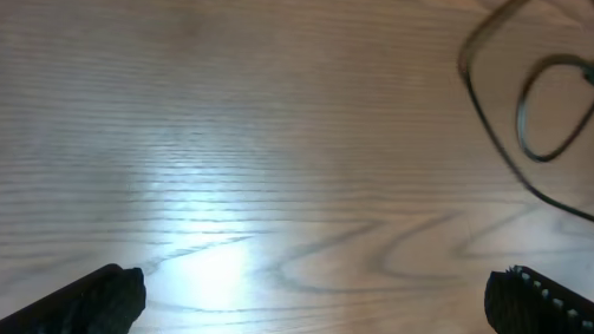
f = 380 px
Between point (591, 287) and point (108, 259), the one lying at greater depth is point (591, 287).
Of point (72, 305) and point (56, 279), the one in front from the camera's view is point (72, 305).
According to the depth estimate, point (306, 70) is 10.2 inches from the camera.
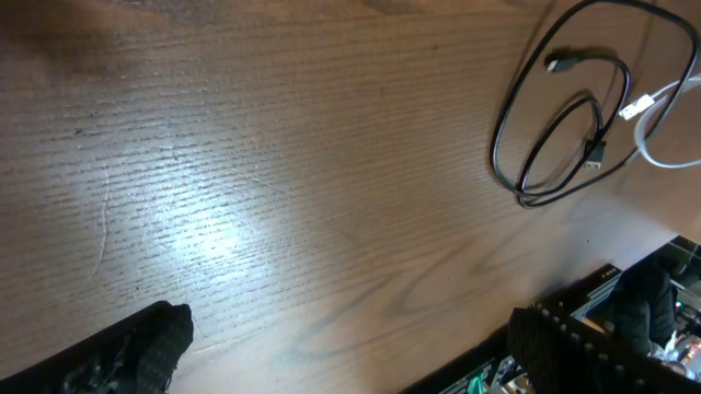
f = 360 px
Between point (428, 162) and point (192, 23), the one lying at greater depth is point (428, 162).
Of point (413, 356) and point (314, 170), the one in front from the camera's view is point (314, 170).
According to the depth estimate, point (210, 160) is 6.2 inches from the camera.
